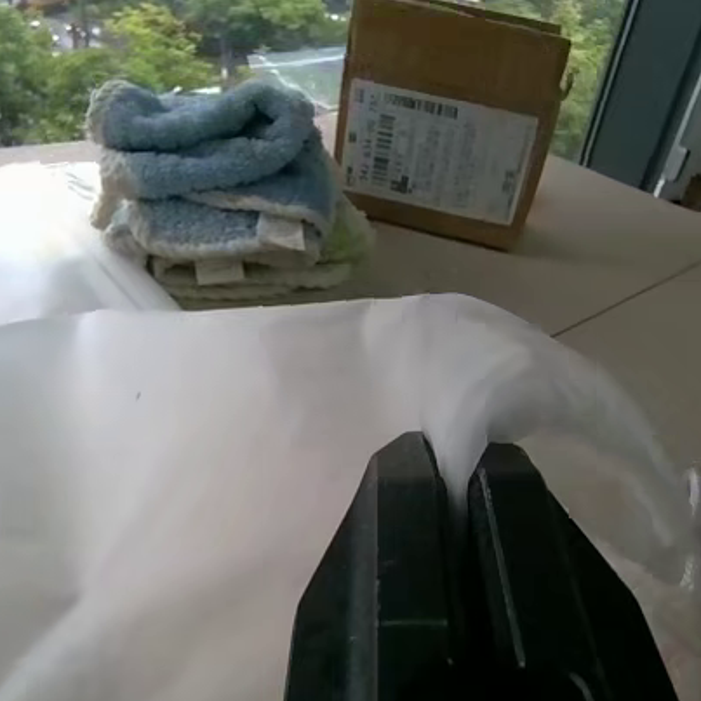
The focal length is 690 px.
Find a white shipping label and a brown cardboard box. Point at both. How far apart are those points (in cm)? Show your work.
White shipping label: at (421, 150), depth: about 45.1 cm
Brown cardboard box: at (449, 101), depth: about 43.2 cm
Difference across the image: about 2.9 cm
Depth difference = 45.1 - 43.2 = 1.9 cm
Total distance = sqrt(difference across the image^2 + depth difference^2) = sqrt(2.9^2 + 1.9^2) = 3.5 cm
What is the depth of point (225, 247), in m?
0.345
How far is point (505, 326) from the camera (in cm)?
12.0
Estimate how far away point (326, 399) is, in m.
0.121
